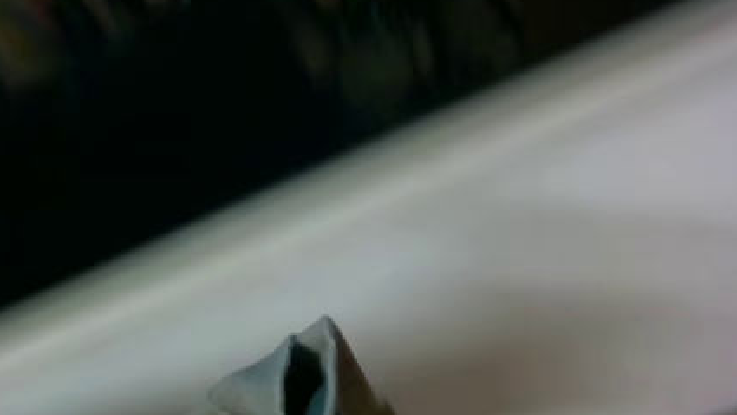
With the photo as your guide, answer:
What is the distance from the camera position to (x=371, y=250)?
0.403 metres

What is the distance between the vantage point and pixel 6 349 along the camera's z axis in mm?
404

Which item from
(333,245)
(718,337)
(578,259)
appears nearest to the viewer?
(333,245)

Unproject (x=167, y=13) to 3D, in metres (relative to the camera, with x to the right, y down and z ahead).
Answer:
(-0.180, -0.173, 0.493)

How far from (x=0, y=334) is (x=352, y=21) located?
394mm

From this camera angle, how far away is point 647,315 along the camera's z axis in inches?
18.32

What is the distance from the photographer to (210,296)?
0.400 m

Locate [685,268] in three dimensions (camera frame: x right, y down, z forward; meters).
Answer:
(0.235, 0.046, 0.449)

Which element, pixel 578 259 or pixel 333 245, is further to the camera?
pixel 578 259

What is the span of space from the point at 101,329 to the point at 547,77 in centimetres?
37.6

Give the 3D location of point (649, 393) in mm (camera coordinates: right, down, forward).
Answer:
(242, 162, 511)

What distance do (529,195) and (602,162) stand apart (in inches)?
2.02

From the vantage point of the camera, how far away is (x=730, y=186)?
424mm

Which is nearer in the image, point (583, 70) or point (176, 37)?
point (583, 70)

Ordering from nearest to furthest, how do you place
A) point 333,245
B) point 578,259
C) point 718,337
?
point 333,245, point 578,259, point 718,337

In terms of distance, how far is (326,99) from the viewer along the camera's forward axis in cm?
50.6

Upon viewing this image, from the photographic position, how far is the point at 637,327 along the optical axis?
470 mm

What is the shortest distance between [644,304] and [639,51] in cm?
19.0

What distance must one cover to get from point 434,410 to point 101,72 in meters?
0.421

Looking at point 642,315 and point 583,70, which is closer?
point 583,70

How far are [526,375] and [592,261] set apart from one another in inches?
4.44

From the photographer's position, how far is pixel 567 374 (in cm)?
48.2

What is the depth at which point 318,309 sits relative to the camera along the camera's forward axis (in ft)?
1.366
